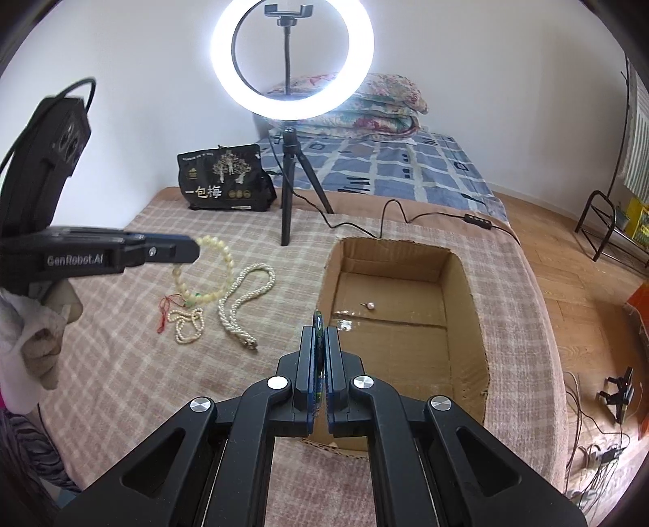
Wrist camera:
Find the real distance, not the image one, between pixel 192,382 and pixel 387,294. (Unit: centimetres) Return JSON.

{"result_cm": 27.6}

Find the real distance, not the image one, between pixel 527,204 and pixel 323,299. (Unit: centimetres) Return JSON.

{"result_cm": 178.4}

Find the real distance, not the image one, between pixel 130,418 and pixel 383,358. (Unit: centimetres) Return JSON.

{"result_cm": 32.7}

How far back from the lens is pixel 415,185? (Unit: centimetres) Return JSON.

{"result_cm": 63.7}

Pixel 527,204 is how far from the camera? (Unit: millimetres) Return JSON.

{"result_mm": 1230}

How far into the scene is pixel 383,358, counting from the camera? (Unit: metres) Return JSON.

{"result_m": 0.264}

